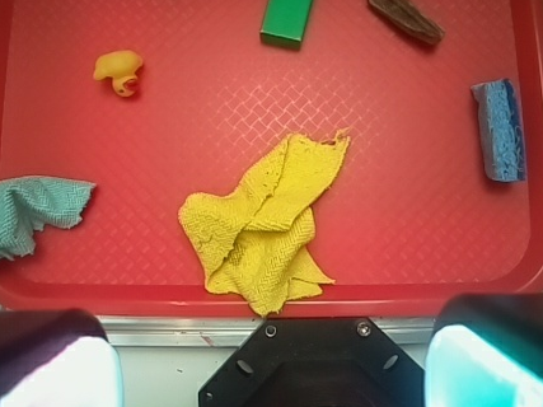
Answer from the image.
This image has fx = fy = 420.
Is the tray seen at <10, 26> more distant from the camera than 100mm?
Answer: Yes.
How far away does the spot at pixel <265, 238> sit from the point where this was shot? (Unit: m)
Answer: I'd estimate 0.273m.
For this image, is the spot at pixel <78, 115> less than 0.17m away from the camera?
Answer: No.
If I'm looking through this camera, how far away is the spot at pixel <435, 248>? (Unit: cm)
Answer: Around 28.8cm.
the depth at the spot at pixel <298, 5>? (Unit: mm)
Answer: I'd say 290mm.
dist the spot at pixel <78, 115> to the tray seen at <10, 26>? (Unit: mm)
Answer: Looks like 95mm.
